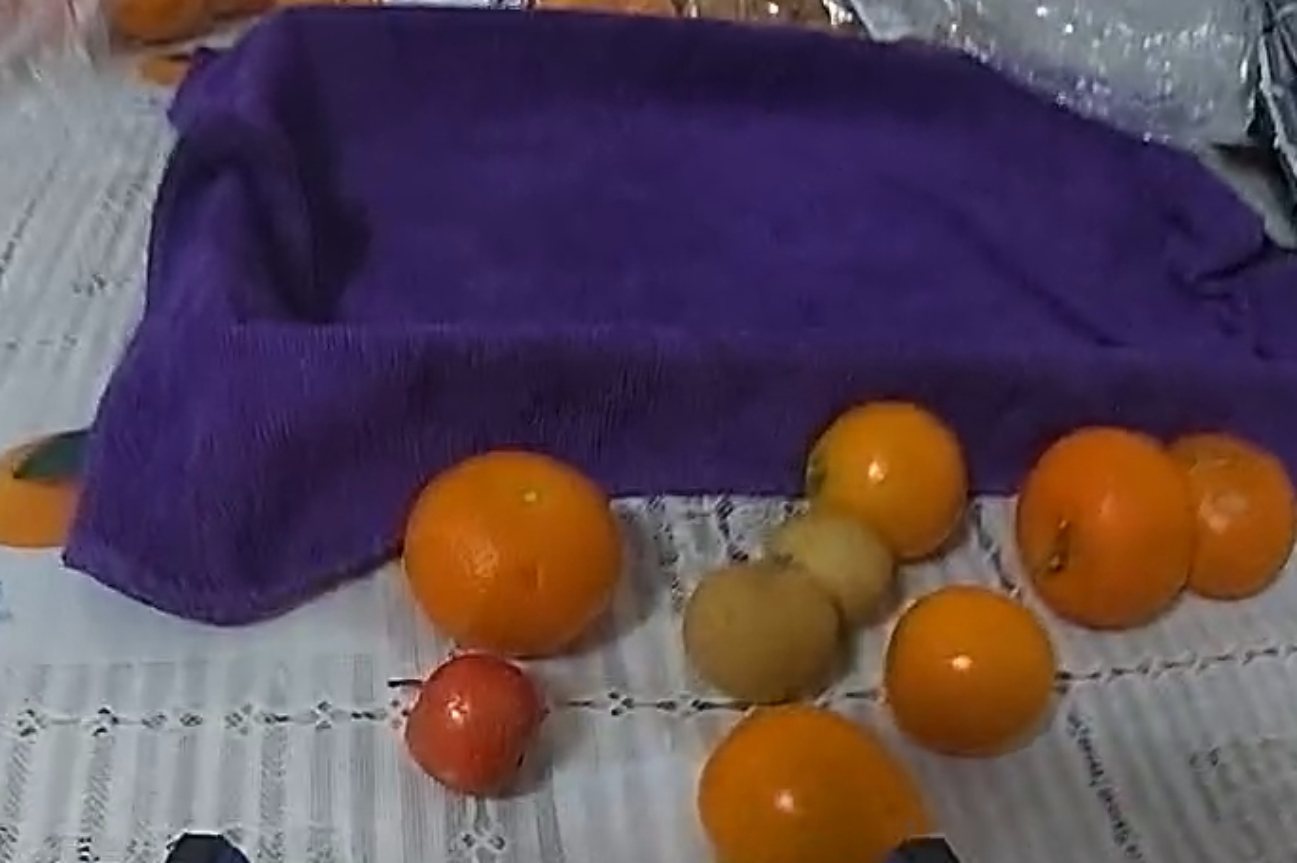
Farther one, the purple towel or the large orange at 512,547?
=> The purple towel
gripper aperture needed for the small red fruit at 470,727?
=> Around 2.0 centimetres
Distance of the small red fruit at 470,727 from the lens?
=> Around 19.0 centimetres
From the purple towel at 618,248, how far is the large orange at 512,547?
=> Around 14.8 centimetres
